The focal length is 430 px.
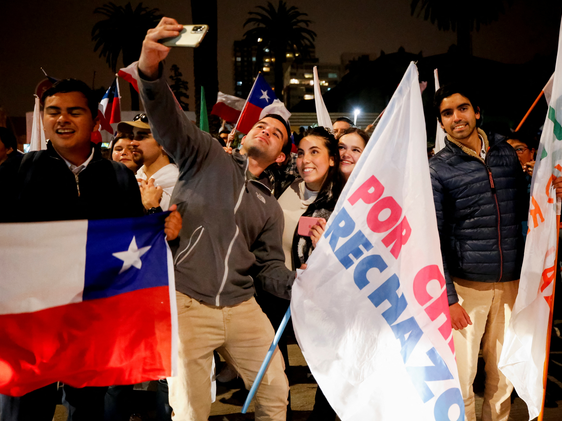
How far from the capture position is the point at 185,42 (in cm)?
183

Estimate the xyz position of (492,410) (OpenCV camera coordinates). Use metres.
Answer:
(1.43, 1.35, 2.87)

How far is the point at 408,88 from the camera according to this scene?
7.28 ft

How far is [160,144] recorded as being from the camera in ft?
7.20

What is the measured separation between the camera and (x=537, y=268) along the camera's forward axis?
2632mm

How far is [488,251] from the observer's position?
277cm

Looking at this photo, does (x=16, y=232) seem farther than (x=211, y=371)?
No

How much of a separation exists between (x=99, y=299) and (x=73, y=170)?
2.28 feet

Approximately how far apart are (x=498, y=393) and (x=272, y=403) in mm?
1579

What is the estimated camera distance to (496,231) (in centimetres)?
277

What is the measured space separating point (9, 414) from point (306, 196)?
2.23 metres

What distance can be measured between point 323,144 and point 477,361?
1.81 meters

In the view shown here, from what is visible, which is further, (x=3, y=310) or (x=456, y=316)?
(x=456, y=316)

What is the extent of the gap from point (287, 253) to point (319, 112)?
9.88 feet

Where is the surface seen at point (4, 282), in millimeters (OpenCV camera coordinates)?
(-1307, 342, 2053)

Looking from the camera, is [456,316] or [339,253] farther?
[456,316]

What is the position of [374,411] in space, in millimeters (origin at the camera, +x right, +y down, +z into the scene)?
(454, 970, 2061)

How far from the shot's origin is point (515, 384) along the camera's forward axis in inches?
102

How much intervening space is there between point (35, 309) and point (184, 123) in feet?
3.87

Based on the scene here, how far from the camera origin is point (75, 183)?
2284 mm

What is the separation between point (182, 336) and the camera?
7.49ft
